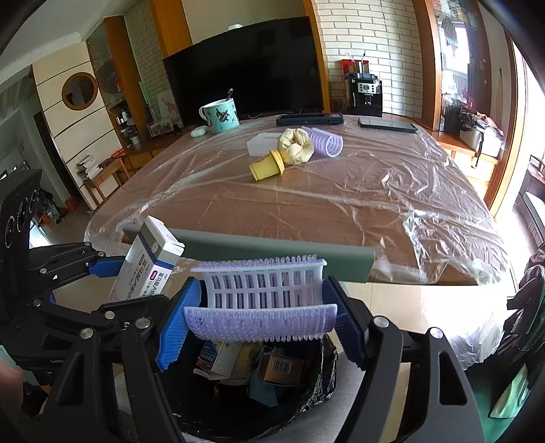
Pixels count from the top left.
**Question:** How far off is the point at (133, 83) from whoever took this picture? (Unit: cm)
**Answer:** About 167.5 centimetres.

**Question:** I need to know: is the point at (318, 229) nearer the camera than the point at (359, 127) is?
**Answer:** Yes.

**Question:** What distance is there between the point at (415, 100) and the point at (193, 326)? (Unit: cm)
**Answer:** About 202.3 centimetres.

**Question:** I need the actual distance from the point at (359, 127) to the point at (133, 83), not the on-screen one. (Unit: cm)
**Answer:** About 262.5 centimetres.

